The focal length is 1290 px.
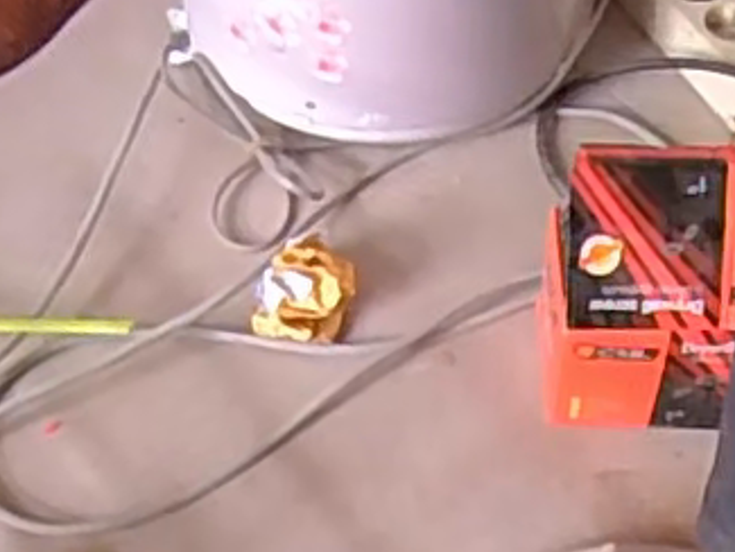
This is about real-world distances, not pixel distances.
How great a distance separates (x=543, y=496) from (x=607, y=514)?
32 mm

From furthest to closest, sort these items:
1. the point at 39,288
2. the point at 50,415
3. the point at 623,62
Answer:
the point at 623,62 → the point at 39,288 → the point at 50,415

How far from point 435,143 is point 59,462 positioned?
28.6 centimetres

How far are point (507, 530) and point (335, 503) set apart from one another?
0.276 ft

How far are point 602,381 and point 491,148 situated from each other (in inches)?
8.19

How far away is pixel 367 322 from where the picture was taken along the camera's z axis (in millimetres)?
699

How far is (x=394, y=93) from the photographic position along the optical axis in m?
0.73

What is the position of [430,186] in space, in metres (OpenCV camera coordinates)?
(0.038, -0.053, 0.768)

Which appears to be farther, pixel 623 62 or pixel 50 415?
pixel 623 62

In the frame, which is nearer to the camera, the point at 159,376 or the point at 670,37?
the point at 159,376

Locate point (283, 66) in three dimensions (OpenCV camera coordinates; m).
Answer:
(-0.047, -0.119, 0.732)

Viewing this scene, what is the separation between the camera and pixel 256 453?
2.142 ft

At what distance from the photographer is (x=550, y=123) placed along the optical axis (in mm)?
798

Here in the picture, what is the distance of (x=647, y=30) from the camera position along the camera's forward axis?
838 millimetres

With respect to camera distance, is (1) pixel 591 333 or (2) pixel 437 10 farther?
(2) pixel 437 10

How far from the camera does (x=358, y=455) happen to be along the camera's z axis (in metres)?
0.65

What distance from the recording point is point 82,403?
26.33 inches

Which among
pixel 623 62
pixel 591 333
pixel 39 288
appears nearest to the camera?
pixel 591 333

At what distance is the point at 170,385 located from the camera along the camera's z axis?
0.68 m

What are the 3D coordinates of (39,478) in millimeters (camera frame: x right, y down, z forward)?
(-161, 100, 642)

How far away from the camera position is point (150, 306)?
0.71 m

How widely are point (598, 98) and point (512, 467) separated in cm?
27.6

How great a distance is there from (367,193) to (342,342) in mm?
113
